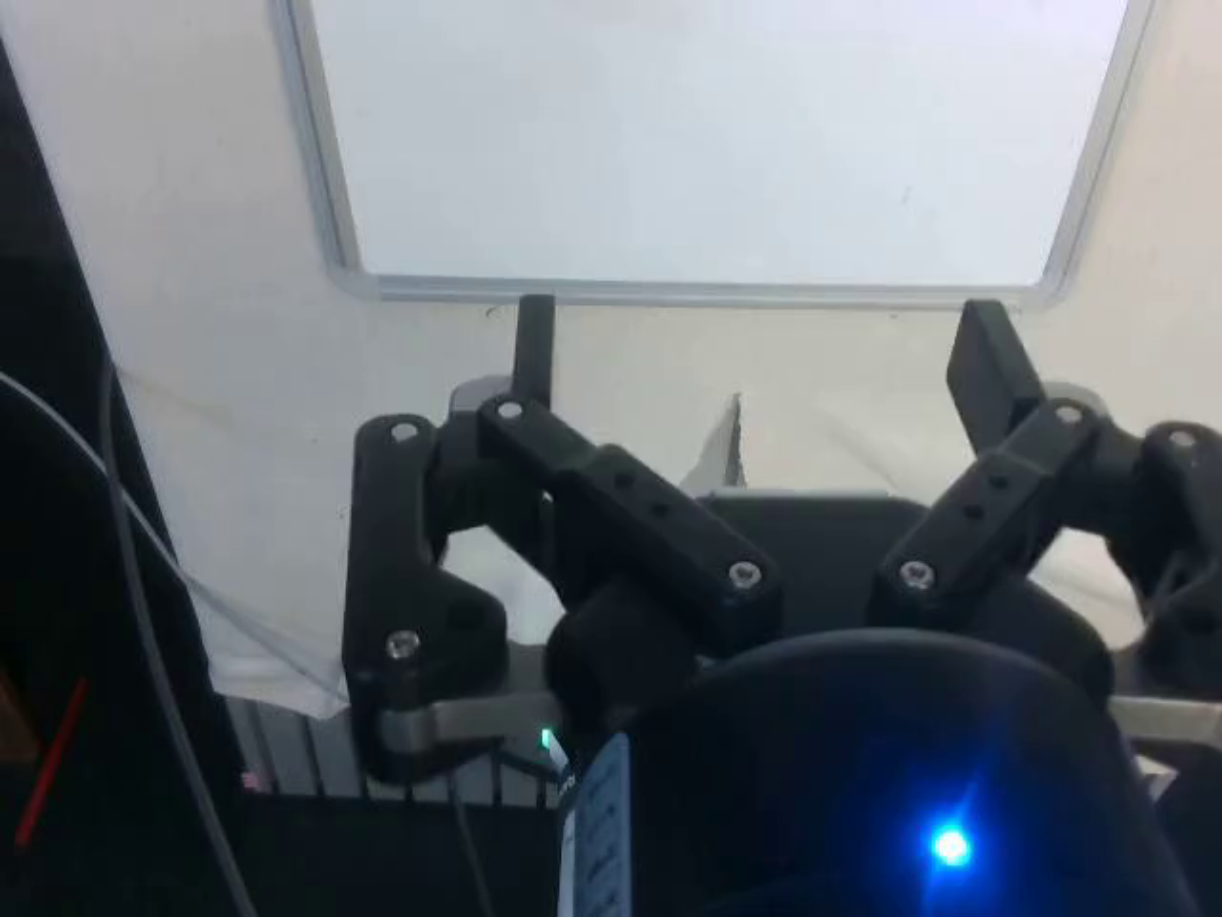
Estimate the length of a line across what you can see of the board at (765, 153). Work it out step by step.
True size ≈ 39.0 cm
Endpoints: (306, 153), (1104, 153)
Size in the image = 1104 − 306 = 798 px
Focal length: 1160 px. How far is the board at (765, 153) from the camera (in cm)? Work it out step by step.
Distance = focal length × true size ÷ size in the image = 1160 × 39.0 ÷ 798 = 56.7 cm
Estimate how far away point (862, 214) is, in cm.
59.4
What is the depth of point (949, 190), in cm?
58.3
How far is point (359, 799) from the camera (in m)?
1.05
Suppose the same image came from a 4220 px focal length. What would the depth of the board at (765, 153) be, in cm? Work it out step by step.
Distance = focal length × true size ÷ size in the image = 4220 × 39.0 ÷ 798 = 206.2 cm
